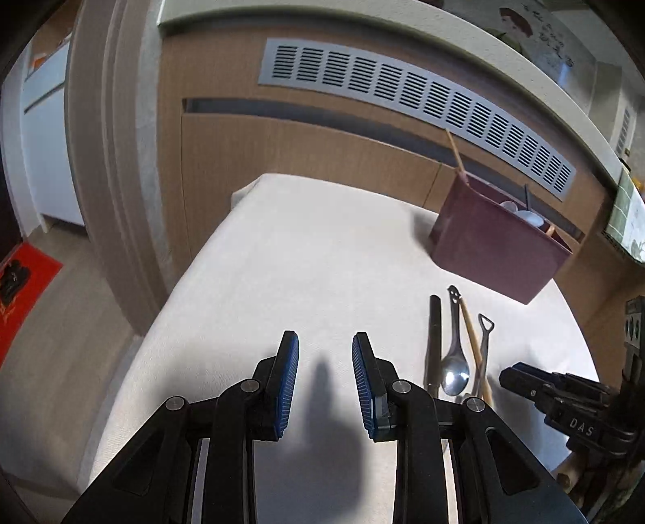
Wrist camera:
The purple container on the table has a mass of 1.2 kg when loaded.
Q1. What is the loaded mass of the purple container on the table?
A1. 1.2 kg

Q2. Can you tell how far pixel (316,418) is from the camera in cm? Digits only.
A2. 13.2

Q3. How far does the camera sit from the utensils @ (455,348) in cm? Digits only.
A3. 18.8

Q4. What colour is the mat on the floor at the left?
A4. The mat is red.

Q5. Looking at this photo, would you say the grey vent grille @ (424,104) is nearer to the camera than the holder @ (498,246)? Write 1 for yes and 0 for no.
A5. 0

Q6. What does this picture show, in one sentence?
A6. A robot's black gripper reaches over a white-covered table with several utensils and a purple container on it, in front of a curved wooden counter with a vent grille.

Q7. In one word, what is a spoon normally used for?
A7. Eating

